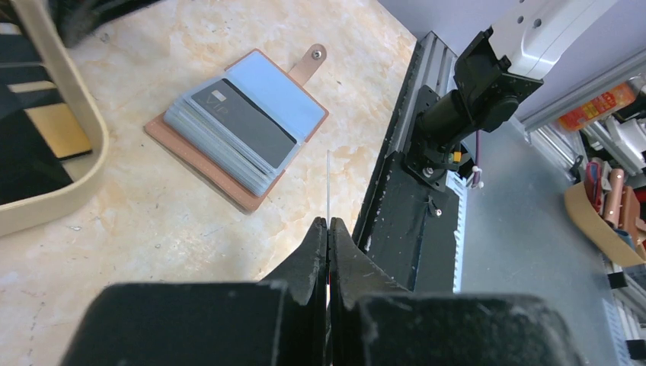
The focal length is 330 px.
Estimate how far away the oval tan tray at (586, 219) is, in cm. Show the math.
Actual size ≈ 18.2 cm
Opposite edges: (567, 189), (628, 266)
Size in pixels = √((628 − 567)² + (266 − 189)²) = 98 px
Distance from the camera = focal length × actual size / size in pixels = 330 × 18.2 / 98 = 61.3 cm
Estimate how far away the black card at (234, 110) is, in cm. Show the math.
Actual size ≈ 8.5 cm
Opposite edges: (207, 86), (286, 155)
Size in pixels = √((286 − 207)² + (155 − 86)²) = 105 px
Distance from the camera = focal length × actual size / size in pixels = 330 × 8.5 / 105 = 26.7 cm
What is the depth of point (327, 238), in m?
0.117
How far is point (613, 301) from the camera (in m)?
0.572
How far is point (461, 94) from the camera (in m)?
0.403
